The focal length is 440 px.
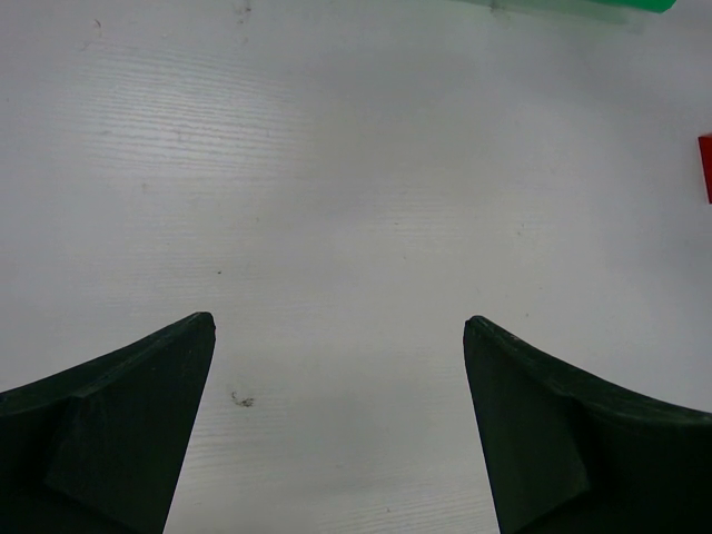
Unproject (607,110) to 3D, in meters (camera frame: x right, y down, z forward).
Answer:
(0.220, -0.140, 0.368)

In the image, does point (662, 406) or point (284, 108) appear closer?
point (662, 406)

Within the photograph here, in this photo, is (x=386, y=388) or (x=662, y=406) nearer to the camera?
(x=662, y=406)

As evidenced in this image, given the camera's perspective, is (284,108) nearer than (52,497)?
No

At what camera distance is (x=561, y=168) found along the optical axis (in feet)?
1.180

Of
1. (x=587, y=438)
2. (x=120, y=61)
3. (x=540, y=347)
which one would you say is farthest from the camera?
(x=540, y=347)

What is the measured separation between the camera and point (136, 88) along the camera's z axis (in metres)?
0.282

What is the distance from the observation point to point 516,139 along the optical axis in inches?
13.72

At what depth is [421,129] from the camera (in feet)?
1.079

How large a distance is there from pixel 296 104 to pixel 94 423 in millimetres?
270

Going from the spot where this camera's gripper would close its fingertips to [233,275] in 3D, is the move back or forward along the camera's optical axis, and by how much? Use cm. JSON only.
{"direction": "forward", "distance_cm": 15.3}

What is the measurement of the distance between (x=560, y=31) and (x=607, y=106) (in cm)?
7.5

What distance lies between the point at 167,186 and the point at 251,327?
0.111 meters

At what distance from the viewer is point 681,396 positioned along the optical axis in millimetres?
402

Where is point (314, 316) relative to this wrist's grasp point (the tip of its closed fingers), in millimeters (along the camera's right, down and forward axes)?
(-21, 14, 168)

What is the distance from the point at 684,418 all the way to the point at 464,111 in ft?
1.033

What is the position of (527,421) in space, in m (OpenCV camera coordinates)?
(0.038, 0.032, 0.093)

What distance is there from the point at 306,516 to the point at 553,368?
29.1 centimetres

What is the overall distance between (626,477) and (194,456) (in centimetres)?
30.1

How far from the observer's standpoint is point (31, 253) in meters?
0.272

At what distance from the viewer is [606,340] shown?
0.379 m

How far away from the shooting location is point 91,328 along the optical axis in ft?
0.927

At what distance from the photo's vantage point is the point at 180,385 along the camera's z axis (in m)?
0.121

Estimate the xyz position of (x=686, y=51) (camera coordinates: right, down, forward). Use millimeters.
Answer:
(300, -199, 385)

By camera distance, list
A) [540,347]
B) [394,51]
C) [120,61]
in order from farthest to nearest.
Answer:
1. [540,347]
2. [394,51]
3. [120,61]

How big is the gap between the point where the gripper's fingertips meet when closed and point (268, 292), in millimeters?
168

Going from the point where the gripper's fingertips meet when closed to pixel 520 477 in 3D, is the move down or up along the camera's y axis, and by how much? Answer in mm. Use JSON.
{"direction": "down", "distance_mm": 29}
